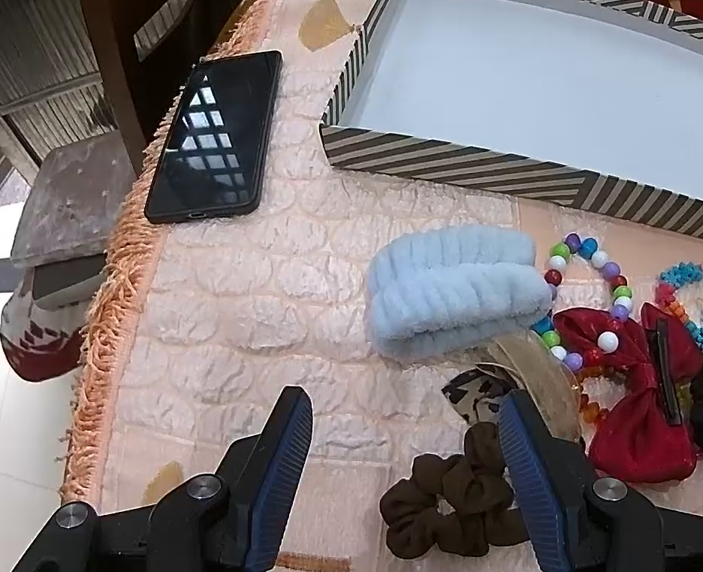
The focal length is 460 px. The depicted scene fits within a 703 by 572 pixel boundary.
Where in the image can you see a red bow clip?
(633, 403)

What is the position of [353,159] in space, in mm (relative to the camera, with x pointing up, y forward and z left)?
(72, 257, 0)

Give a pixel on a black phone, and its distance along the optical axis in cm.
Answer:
(219, 135), 28.6 cm

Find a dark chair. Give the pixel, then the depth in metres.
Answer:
(146, 15), 0.363 metres

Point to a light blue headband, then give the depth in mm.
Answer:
(455, 286), 187 mm

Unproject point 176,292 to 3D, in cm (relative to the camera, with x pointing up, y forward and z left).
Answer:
(-0.3, 23.9, 9.5)

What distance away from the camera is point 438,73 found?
30.0cm

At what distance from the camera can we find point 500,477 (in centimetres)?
16.6

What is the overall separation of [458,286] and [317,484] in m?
0.105

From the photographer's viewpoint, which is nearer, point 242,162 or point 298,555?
point 298,555

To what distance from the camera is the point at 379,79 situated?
0.989 feet

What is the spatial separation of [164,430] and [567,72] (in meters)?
0.352

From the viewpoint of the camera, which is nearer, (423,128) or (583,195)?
(583,195)

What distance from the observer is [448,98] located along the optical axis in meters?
0.287

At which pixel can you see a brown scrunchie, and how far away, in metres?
(455,499), 0.157 metres

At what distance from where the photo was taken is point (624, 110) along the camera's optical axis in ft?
0.892

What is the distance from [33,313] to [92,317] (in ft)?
2.072

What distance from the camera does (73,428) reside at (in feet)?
0.690

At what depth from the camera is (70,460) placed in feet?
0.659

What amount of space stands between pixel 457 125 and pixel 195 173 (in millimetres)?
167

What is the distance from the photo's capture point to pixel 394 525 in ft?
0.534

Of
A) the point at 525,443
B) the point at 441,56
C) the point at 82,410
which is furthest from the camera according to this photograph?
the point at 441,56
